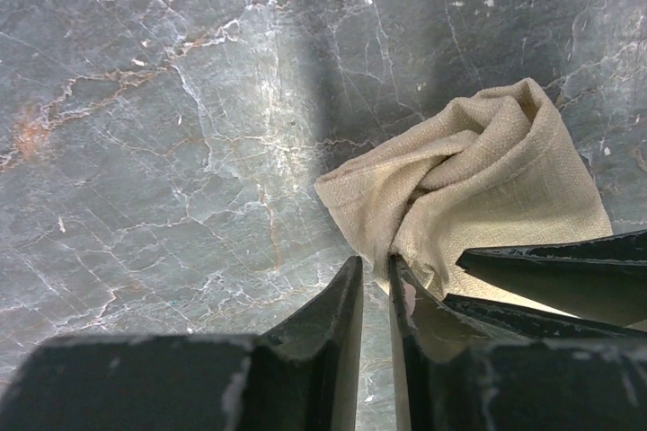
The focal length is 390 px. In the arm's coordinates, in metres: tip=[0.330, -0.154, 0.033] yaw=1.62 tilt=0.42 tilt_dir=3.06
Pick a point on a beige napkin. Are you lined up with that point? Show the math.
Beige napkin: at (475, 181)
Where the gripper would land: (375, 264)
Error right in the image ≈ 0.035 m
Error up in the image ≈ 0.033 m
Image right, in the arm's axes = (cos(yaw), sin(yaw)) = (cos(1.62), sin(1.62)) = (-0.049, 0.999)
Image up, in the arm's axes = (-sin(yaw), cos(yaw)) = (-0.999, -0.049)
Move = error right × image right + error up × image up = 0.035 × (-0.049, 0.999) + 0.033 × (-0.999, -0.049) = (-0.035, 0.033) m
Goal = tip + move = (0.330, -0.154) + (-0.035, 0.033) = (0.295, -0.121) m
Length of the move = √((-0.035)² + 0.033²) = 0.048 m
Lined up (within 0.02 m)? 0.048 ≥ 0.02, so no
